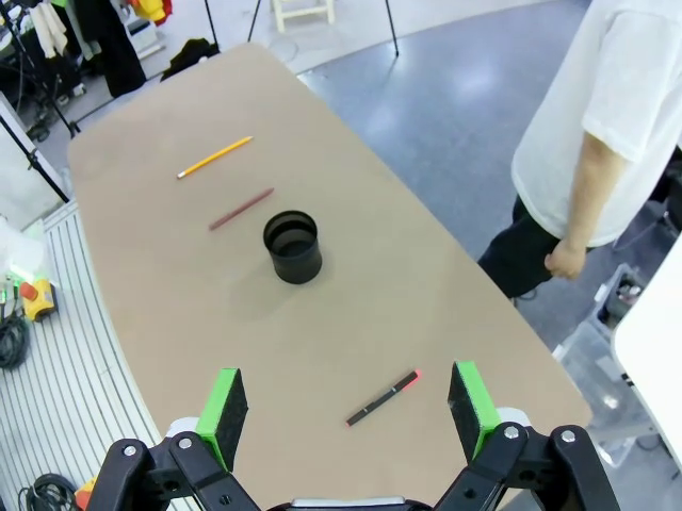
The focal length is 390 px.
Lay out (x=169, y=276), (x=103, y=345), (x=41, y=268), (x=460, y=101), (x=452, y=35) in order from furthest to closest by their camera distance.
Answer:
(x=452, y=35)
(x=460, y=101)
(x=41, y=268)
(x=103, y=345)
(x=169, y=276)

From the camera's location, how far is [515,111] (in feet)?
6.919

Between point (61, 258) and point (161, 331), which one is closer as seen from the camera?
point (161, 331)

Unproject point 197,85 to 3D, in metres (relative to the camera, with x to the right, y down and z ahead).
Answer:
(-0.367, -0.462, 0.875)

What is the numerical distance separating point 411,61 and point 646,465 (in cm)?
271.5

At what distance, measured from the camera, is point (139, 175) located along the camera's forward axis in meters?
0.754

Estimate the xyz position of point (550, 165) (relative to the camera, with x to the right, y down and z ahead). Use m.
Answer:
(0.426, -0.204, 0.693)

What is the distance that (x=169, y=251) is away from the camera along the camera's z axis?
671 mm

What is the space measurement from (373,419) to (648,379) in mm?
523

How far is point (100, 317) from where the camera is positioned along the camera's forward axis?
755 mm

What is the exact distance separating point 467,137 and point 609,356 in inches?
53.37

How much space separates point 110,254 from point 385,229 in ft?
1.755

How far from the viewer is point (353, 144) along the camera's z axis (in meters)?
0.764

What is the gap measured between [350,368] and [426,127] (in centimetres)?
180.3

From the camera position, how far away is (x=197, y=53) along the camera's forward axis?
6.872 ft

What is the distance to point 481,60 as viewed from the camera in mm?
2348

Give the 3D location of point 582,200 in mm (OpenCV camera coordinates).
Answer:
(432, -116, 595)

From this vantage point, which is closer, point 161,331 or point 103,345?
point 161,331

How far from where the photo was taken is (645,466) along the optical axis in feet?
3.941

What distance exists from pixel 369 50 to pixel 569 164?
2.169 m

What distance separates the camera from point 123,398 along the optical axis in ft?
2.239

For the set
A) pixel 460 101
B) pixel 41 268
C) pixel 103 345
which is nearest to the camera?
pixel 103 345

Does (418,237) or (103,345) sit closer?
(418,237)
